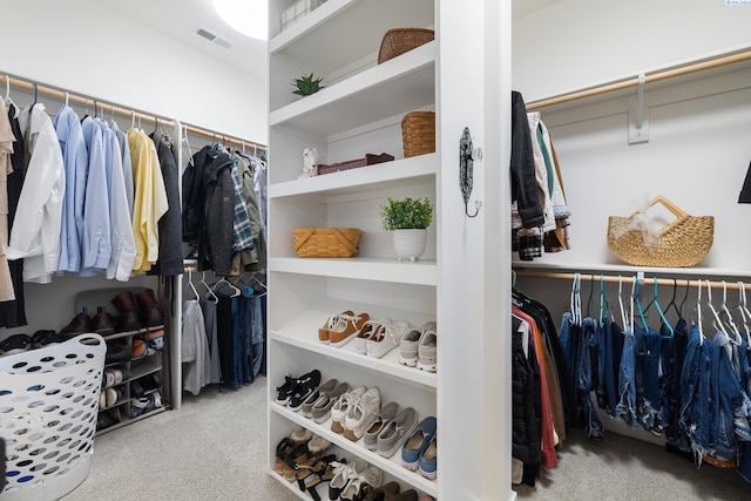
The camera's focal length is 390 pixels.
Operator: The hanging clothes at [40, 200], length end to end?
Robot: A ruler laid along the hanging clothes at [40, 200] would read about 0.7 metres.
Operator: Please report the distance between the lens and the hanging clothes at [40, 200].
Robot: Along the camera's viewing axis, the hanging clothes at [40, 200] is 1.6 metres out.
Operator: how far is it the closet rod at [82, 100] to the hanging clothes at [40, 200]
Robot: A string stretched from the closet rod at [82, 100] to the hanging clothes at [40, 200] would measure 0.6 metres.
